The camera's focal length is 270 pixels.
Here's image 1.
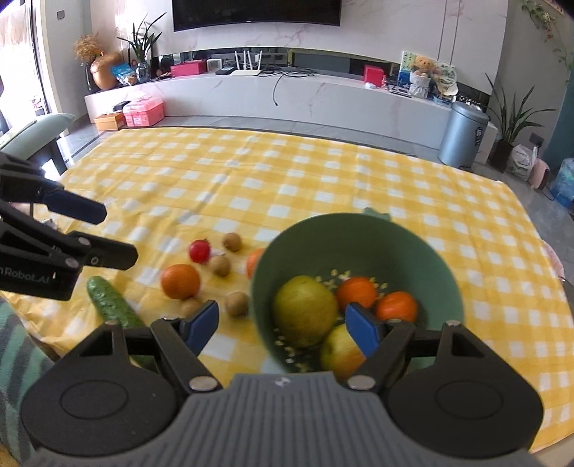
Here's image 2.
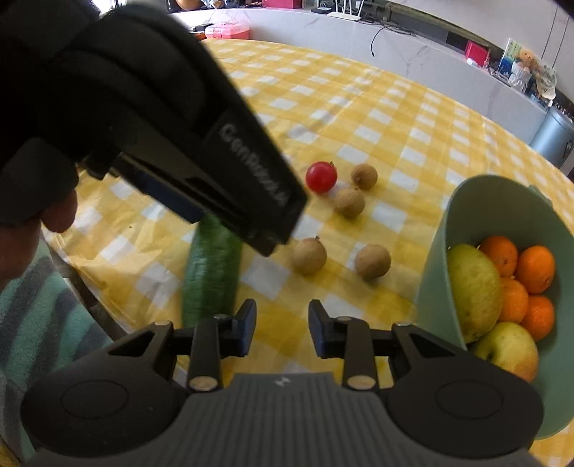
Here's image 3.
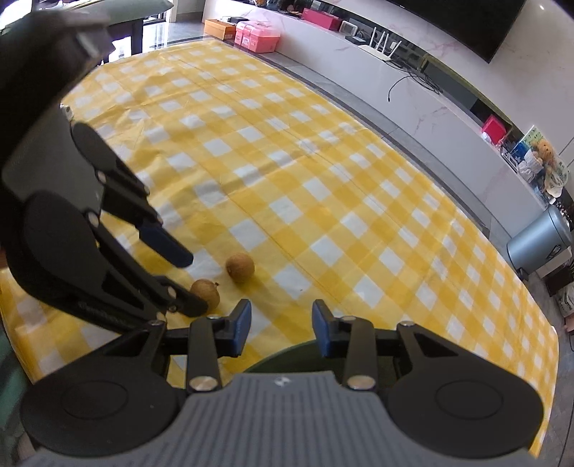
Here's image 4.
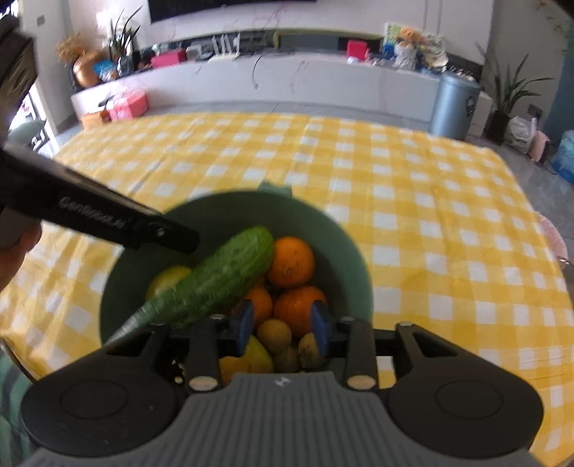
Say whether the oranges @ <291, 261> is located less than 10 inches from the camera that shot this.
Yes
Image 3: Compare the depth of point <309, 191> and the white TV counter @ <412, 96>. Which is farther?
The white TV counter @ <412, 96>
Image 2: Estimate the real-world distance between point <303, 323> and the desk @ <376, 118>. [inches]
11.5 inches
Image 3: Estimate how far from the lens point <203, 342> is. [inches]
3.0 inches
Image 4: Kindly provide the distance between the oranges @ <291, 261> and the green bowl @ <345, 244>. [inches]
1.8 inches
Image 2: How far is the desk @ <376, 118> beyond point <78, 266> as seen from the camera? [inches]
5.1 inches
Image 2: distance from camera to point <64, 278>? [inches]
7.8 inches
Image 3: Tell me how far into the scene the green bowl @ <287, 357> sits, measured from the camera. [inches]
5.4 inches
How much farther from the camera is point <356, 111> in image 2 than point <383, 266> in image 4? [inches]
2.4 inches
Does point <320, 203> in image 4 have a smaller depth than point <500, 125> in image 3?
Yes
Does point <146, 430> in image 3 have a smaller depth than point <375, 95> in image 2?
Yes
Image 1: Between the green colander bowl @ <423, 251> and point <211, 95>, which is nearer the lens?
The green colander bowl @ <423, 251>
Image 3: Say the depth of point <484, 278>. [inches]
13.2 inches
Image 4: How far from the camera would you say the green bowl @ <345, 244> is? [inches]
7.8 inches
